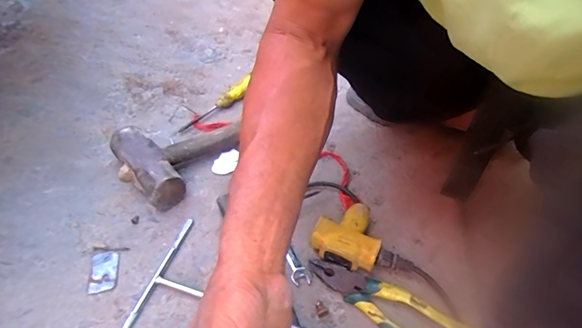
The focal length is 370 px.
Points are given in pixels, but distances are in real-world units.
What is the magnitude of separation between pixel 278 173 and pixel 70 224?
0.354 metres

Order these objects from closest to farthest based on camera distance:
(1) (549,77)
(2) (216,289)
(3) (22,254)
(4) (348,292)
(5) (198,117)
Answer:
1. (1) (549,77)
2. (2) (216,289)
3. (4) (348,292)
4. (3) (22,254)
5. (5) (198,117)

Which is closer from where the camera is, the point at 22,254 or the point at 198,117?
the point at 22,254

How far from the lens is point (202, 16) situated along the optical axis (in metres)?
0.943

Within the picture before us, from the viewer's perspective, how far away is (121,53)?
2.713ft

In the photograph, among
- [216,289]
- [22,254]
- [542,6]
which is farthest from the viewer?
[22,254]

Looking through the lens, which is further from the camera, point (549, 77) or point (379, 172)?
point (379, 172)

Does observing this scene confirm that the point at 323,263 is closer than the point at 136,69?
Yes

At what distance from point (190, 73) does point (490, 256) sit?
0.639 meters

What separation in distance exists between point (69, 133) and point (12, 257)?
24.0cm

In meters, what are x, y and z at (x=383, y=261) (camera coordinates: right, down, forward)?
(0.114, 0.121, 0.461)

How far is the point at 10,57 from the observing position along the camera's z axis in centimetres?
82.5

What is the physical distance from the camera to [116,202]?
547 millimetres

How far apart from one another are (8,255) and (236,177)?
1.229 feet

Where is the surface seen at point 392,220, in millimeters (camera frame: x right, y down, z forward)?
(143, 79, 523)

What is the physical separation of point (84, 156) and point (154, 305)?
0.998ft

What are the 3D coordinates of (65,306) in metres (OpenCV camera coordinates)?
(-0.268, 0.169, 0.443)

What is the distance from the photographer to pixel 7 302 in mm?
444

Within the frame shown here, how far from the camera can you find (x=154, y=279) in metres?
0.455

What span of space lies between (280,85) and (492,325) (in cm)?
34.7

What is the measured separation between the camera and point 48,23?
917 mm

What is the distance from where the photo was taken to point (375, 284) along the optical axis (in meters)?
0.440

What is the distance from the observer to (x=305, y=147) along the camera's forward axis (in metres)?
0.355
